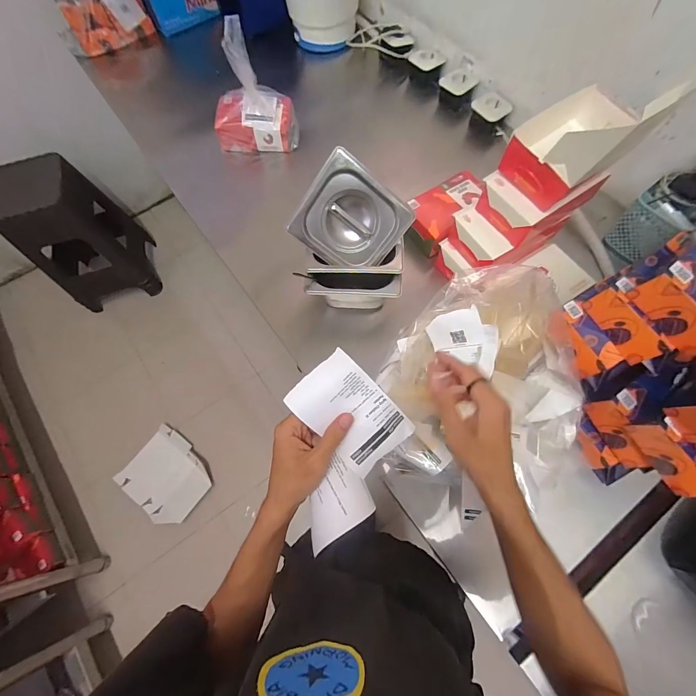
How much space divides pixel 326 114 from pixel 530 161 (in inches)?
35.65

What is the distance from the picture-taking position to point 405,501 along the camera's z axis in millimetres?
565

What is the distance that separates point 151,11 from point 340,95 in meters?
0.629

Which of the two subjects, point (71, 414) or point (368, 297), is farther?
point (71, 414)

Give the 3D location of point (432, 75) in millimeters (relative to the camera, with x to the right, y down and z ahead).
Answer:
(242, -777, 970)

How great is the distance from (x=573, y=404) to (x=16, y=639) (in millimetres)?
1670

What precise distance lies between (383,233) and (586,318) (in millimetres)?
353

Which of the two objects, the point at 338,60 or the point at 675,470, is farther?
the point at 338,60

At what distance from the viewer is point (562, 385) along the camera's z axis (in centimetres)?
47.2

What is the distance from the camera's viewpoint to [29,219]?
1203mm

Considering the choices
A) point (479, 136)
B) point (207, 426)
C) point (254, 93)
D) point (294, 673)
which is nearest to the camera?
point (294, 673)

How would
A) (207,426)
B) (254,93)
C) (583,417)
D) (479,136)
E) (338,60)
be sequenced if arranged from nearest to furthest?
1. (583,417)
2. (254,93)
3. (479,136)
4. (338,60)
5. (207,426)

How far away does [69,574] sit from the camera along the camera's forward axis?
1.051 m

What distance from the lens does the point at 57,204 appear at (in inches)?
47.80

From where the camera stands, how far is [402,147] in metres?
1.157

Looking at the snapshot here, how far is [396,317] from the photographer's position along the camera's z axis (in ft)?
2.581

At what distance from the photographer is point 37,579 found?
953 mm

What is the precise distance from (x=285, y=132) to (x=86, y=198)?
1.006 meters

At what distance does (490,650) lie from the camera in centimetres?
46.3

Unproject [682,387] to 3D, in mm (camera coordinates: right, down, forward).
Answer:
(487, 58, 495)

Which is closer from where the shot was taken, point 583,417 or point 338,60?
point 583,417

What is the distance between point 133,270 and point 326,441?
173.6 cm

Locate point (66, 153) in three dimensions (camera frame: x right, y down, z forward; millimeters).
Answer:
(-1679, -1159, 1989)
